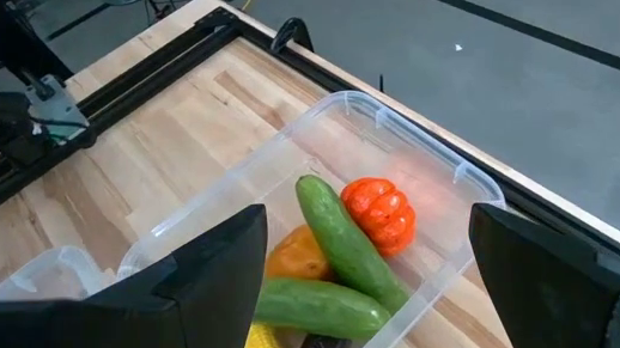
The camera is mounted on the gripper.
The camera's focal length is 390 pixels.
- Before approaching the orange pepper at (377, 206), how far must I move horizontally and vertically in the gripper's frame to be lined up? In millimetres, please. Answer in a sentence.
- The gripper should go 25 mm right and 120 mm down.
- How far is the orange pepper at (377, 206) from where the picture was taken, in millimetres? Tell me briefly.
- 370 mm from the camera.
